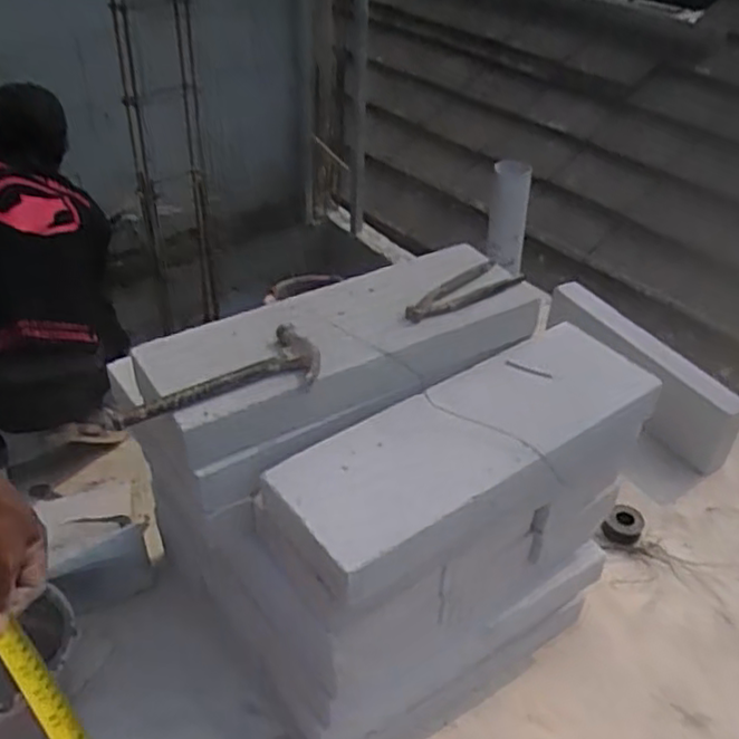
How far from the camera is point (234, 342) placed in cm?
110.9

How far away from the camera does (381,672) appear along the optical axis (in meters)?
1.118

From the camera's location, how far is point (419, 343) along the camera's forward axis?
111.1cm

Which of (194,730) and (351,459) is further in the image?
(194,730)

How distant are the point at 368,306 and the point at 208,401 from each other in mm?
297

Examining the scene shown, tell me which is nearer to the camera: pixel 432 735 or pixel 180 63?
pixel 432 735

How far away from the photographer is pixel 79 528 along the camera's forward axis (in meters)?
1.556

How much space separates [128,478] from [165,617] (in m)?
0.416

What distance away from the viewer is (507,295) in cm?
120.3

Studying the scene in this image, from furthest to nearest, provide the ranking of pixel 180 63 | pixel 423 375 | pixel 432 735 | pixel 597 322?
pixel 597 322 > pixel 180 63 > pixel 432 735 > pixel 423 375

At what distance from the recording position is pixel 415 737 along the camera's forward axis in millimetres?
1312

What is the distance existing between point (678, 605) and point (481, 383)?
762 millimetres

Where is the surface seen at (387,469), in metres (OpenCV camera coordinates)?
(0.024, 0.133, 1.014)

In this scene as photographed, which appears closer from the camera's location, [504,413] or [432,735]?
[504,413]

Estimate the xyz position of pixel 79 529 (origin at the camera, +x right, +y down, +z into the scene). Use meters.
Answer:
(-0.588, 0.325, 1.552)

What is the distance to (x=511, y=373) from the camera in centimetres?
116.6

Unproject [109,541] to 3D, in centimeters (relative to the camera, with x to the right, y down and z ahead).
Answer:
(-52.4, 34.8, 154.2)

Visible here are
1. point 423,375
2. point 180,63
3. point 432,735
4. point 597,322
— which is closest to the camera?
point 423,375

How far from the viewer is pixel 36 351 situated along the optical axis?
1.567 meters

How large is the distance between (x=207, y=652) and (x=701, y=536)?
1.074 metres

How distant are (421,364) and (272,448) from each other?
0.246 meters

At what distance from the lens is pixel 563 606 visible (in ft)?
4.683

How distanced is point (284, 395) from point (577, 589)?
0.737 meters
